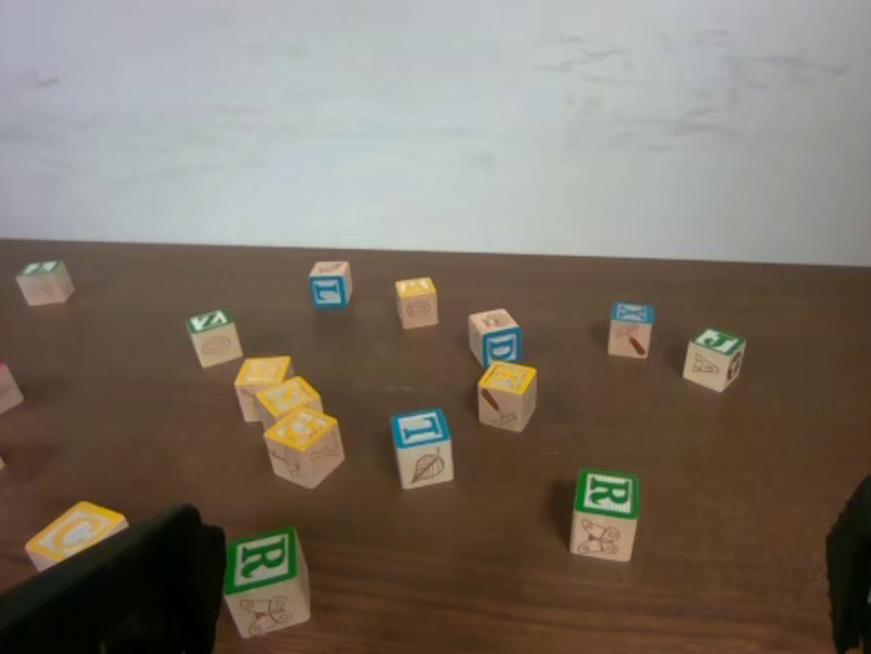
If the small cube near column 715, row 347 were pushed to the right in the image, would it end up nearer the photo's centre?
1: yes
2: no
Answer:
2
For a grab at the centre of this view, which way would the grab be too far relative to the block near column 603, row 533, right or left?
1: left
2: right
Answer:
1
